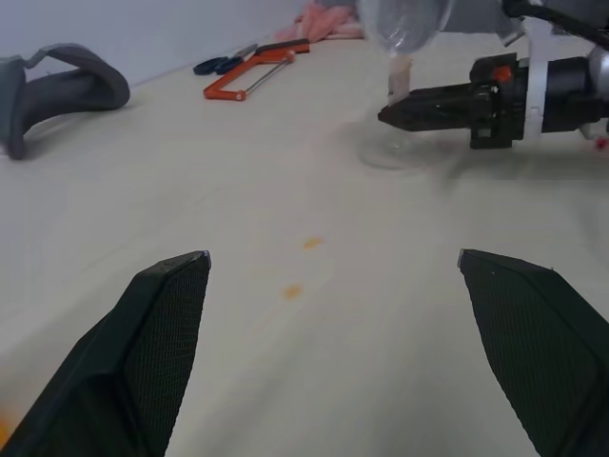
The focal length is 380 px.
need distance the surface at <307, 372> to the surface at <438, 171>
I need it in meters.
Straight line: 0.203m.
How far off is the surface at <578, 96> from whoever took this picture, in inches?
I'd say 9.4in.
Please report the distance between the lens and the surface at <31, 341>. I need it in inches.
The camera is 8.6in from the surface at <31, 341>.
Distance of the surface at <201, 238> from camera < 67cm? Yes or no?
Yes
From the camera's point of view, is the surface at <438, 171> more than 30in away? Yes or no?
No
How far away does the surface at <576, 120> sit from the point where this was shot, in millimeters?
The surface at <576, 120> sits about 248mm away.
